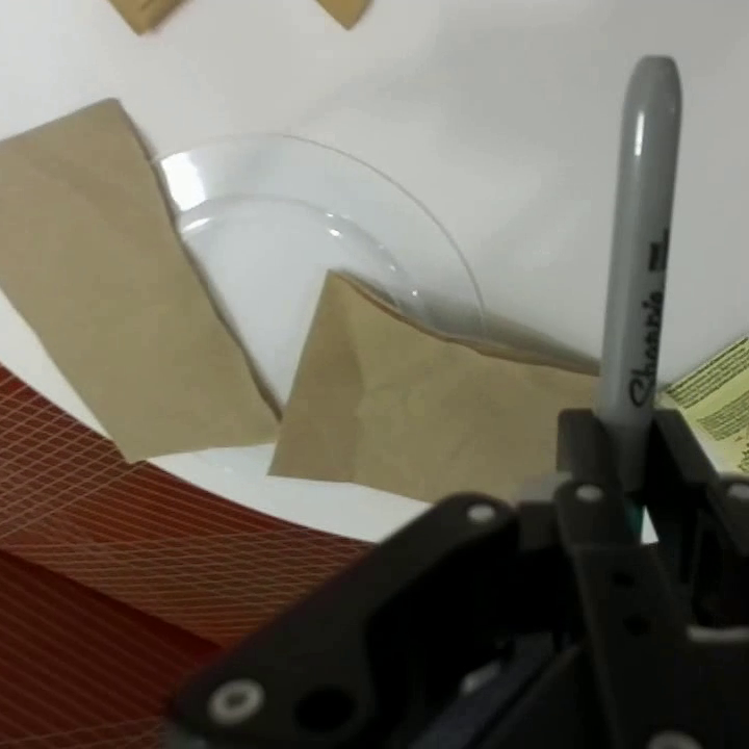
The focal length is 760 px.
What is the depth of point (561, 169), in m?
0.305
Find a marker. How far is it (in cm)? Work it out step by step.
Position in the image: (645, 208)
Edge pixels: (609, 270), (666, 275)
Apparent size = √((666 - 609)² + (275 - 270)²) = 57 px
Physical size ≈ 1.1 cm
Depth = focal length × physical size / apparent size = 760 × 1.1 / 57 = 14.7 cm
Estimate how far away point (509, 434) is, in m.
0.358
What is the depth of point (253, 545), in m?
0.793
